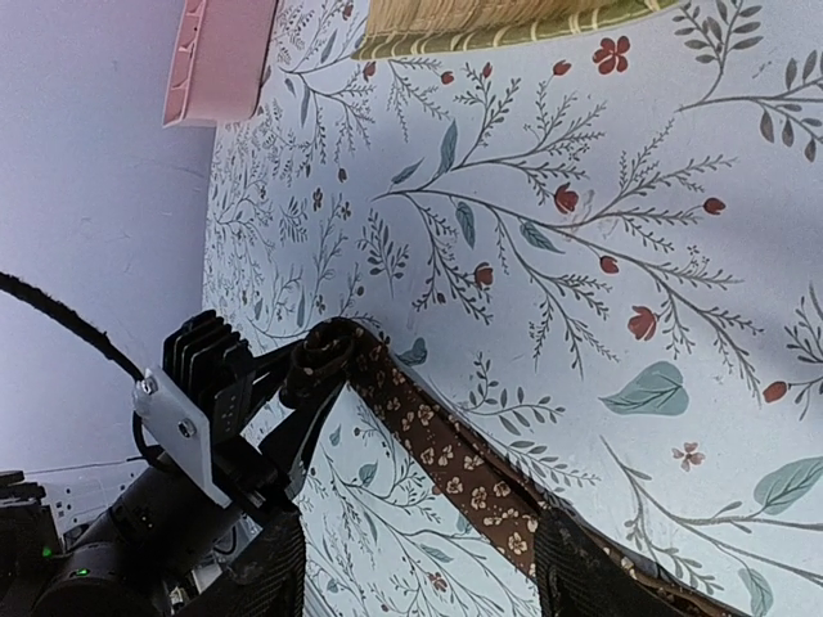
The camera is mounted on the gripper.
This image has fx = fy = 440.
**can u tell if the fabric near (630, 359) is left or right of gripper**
right

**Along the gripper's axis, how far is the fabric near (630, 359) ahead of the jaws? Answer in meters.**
around 0.058 m

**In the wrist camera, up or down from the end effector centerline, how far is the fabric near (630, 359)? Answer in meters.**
up: 0.009 m

